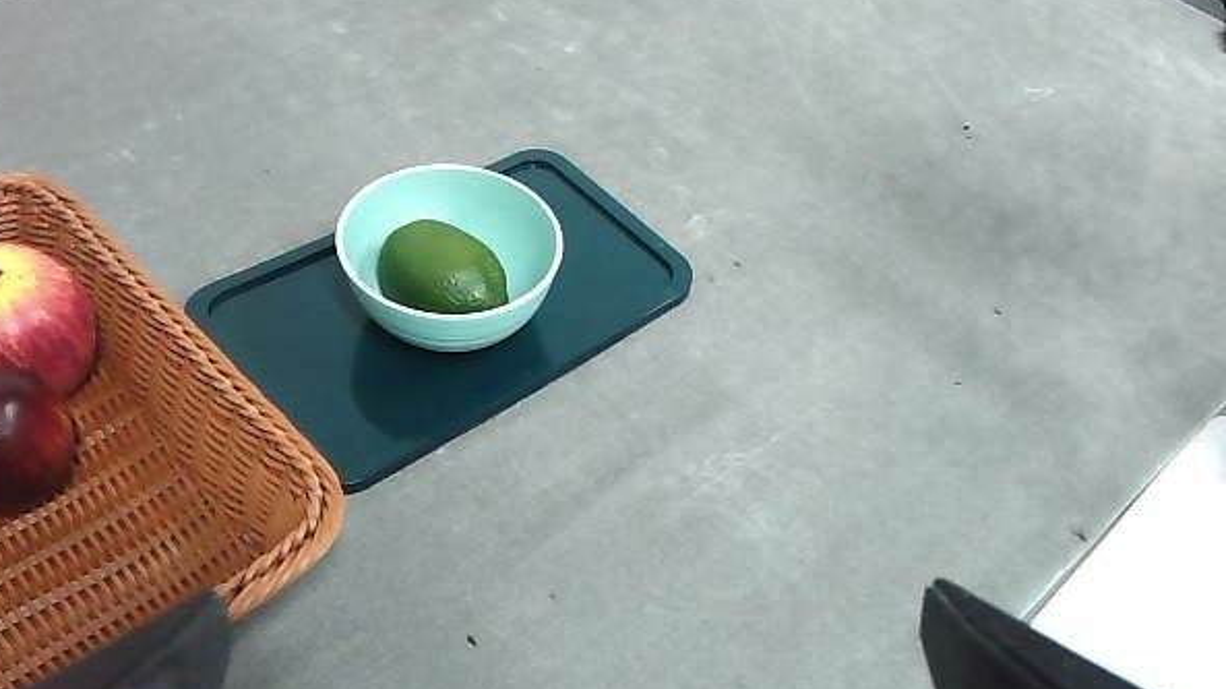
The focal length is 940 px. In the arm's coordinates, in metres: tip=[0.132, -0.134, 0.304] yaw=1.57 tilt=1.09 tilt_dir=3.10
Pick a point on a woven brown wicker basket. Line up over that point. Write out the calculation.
Woven brown wicker basket: pixel (112, 489)
Going straight down, the gripper lands: below the picture
Offset right in the picture ≈ -0.200 m
Offset up in the picture ≈ 0.200 m
Picture right, in the arm's axes = (cos(yaw), sin(yaw)) = (cos(1.57), sin(1.57)) = (0.001, 1.000)
Picture up, in the arm's axes = (-sin(yaw), cos(yaw)) = (-1.000, 0.001)
Move = offset right · picture right + offset up · picture up = -0.200 · (0.001, 1.000) + 0.200 · (-1.000, 0.001) = (-0.200, -0.200) m
New position = tip + move = (0.132, -0.134) + (-0.200, -0.200) = (-0.068, -0.334) m
Length of the move = √((-0.200)² + (-0.200)²) = 0.283 m
Lined up already (within 0.02 m)? 0.283 ≥ 0.02, so no
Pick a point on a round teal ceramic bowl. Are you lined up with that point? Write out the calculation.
Round teal ceramic bowl: pixel (449, 330)
Going straight down, the gripper lands: below the picture
Offset right in the picture ≈ -0.050 m
Offset up in the picture ≈ 0.284 m
Picture right, in the arm's axes = (cos(yaw), sin(yaw)) = (cos(1.57), sin(1.57)) = (0.001, 1.000)
Picture up, in the arm's axes = (-sin(yaw), cos(yaw)) = (-1.000, 0.001)
Move = offset right · picture right + offset up · picture up = -0.050 · (0.001, 1.000) + 0.284 · (-1.000, 0.001) = (-0.284, -0.050) m
New position = tip + move = (0.132, -0.134) + (-0.284, -0.050) = (-0.152, -0.184) m
Length of the move = √((-0.284)² + (-0.050)²) = 0.288 m
Lined up (within 0.02 m)? 0.288 ≥ 0.02, so no
